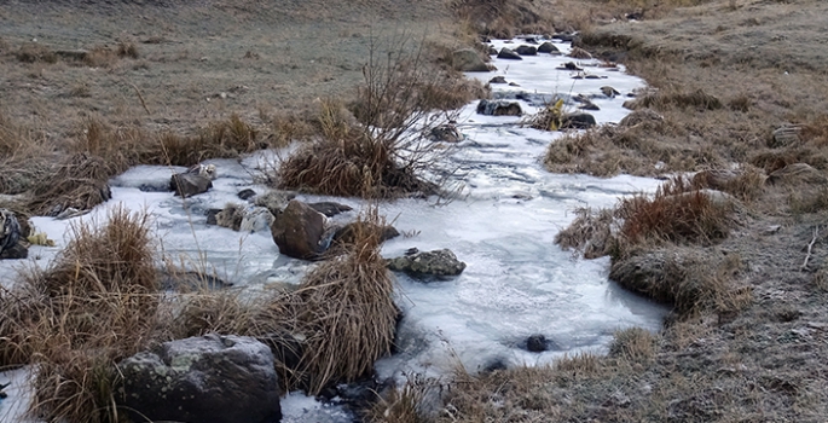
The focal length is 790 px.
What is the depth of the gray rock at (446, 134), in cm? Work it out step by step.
Edges: (428, 135), (463, 135)
True size ≈ 36.2 cm
Apparent size = 463 - 428 = 35 px
Depth = focal length * true size / apparent size = 790 * 36.2 / 35 = 817.1 cm
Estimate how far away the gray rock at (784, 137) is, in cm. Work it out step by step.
Edges: (770, 137), (801, 133)
True size ≈ 31.8 cm
Apparent size = sqrt((801 - 770)^2 + (137 - 133)^2) = 31 px
Depth = focal length * true size / apparent size = 790 * 31.8 / 31 = 810.4 cm
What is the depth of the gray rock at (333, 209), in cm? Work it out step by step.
Edges: (311, 207), (351, 207)
True size ≈ 30.4 cm
Apparent size = 351 - 311 = 40 px
Depth = focal length * true size / apparent size = 790 * 30.4 / 40 = 600.4 cm
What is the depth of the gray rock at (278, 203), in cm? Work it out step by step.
Edges: (294, 193), (273, 215)
True size ≈ 23.3 cm
Apparent size = sqrt((294 - 273)^2 + (215 - 193)^2) = 30 px
Depth = focal length * true size / apparent size = 790 * 23.3 / 30 = 613.6 cm
